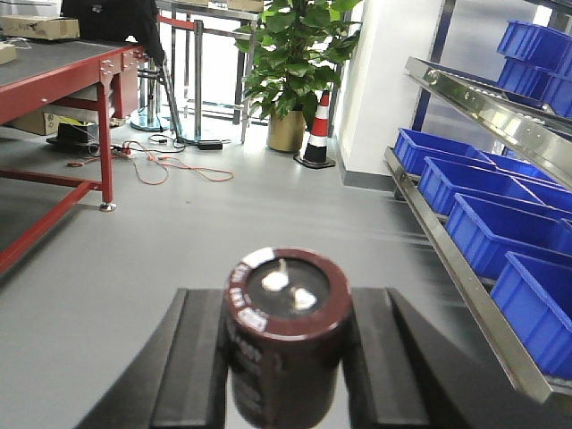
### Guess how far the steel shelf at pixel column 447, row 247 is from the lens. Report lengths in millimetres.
1678 millimetres.

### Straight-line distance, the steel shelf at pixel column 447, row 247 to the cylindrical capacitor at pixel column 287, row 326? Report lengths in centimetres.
170.5 centimetres.

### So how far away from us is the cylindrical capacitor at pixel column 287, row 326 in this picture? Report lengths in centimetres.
9.3 centimetres.

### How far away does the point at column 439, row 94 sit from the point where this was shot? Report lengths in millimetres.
1919 millimetres.

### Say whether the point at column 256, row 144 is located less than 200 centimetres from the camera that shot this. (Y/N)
N.

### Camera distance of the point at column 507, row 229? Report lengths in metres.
1.747 metres.

